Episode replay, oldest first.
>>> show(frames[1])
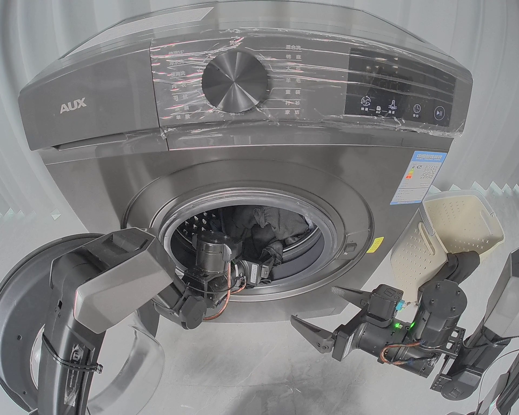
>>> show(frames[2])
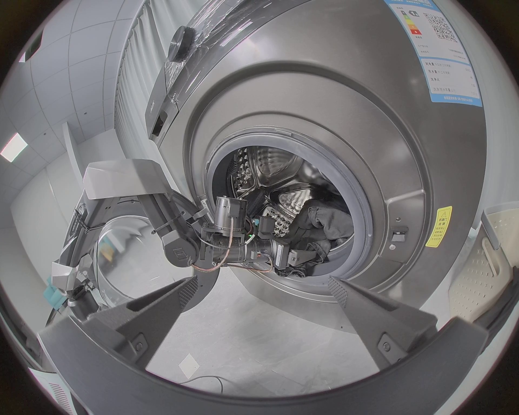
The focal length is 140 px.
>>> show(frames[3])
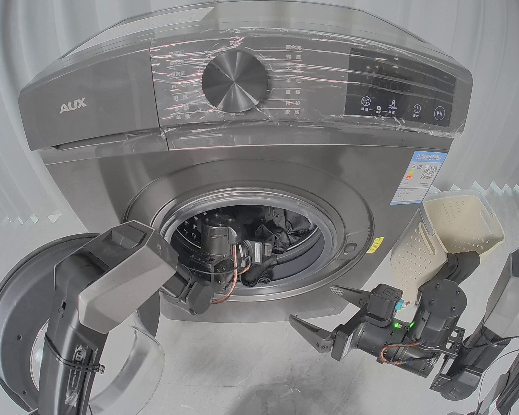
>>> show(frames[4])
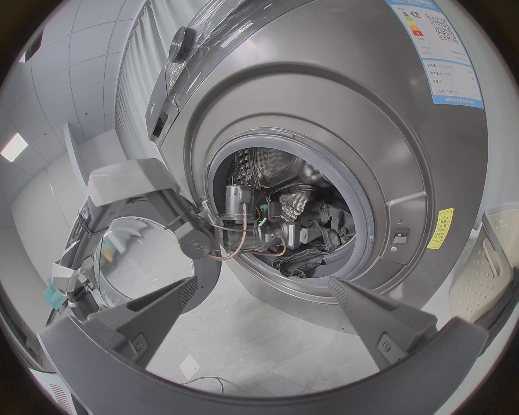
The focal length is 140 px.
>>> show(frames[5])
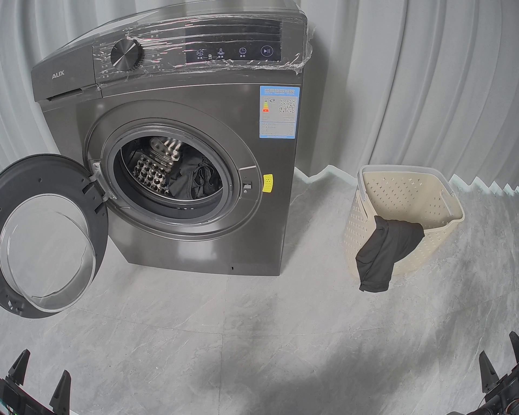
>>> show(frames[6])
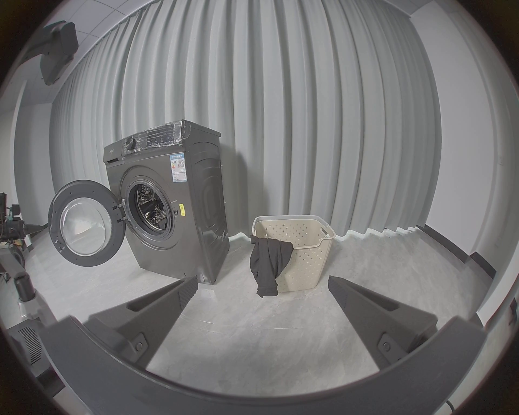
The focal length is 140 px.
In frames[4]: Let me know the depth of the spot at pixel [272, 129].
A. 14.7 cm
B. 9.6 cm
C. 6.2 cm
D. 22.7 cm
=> A. 14.7 cm
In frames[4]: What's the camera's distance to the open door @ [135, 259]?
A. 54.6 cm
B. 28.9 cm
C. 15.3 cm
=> B. 28.9 cm
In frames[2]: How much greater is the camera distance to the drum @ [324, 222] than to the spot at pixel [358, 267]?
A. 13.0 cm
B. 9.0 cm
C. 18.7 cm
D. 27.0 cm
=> A. 13.0 cm
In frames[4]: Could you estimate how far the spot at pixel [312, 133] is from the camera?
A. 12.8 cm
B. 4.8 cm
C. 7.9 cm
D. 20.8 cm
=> A. 12.8 cm
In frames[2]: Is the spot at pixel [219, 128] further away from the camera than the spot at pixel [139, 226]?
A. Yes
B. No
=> B. No
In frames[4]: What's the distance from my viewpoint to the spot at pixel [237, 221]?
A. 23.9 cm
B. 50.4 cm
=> A. 23.9 cm
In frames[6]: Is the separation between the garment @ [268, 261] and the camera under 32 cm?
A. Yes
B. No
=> B. No
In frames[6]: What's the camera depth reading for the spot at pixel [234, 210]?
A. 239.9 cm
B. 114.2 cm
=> B. 114.2 cm
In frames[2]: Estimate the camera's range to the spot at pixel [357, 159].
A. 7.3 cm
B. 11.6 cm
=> B. 11.6 cm
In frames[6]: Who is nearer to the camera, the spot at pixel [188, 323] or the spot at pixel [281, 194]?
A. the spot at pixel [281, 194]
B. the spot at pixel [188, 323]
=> B. the spot at pixel [188, 323]
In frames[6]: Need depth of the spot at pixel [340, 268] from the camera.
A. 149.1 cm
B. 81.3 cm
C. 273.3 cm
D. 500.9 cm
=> B. 81.3 cm
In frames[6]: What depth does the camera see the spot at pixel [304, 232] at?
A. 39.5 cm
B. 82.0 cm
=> B. 82.0 cm
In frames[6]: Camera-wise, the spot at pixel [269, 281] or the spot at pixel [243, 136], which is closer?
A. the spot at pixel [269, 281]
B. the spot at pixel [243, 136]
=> A. the spot at pixel [269, 281]
